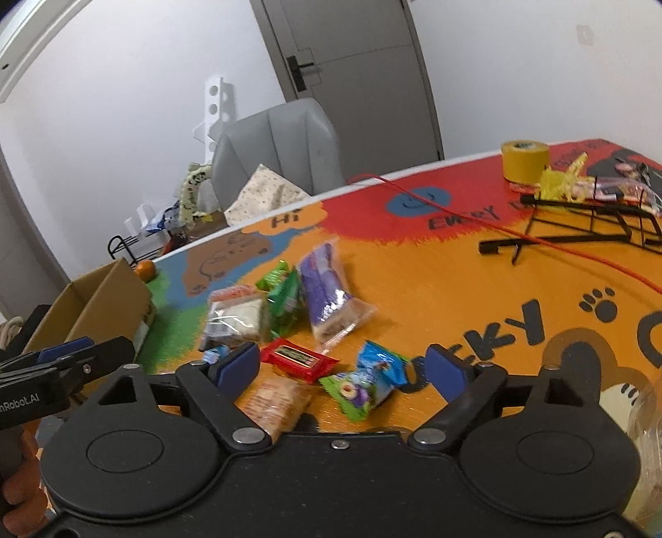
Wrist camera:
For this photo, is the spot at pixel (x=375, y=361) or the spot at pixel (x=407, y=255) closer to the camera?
the spot at pixel (x=375, y=361)
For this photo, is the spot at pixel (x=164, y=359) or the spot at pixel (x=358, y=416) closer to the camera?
the spot at pixel (x=358, y=416)
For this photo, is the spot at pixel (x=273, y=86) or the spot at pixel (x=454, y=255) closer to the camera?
the spot at pixel (x=454, y=255)
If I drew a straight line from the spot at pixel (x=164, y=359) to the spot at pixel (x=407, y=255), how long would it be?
31.1 centimetres
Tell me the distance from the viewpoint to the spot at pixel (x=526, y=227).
31.5 centimetres
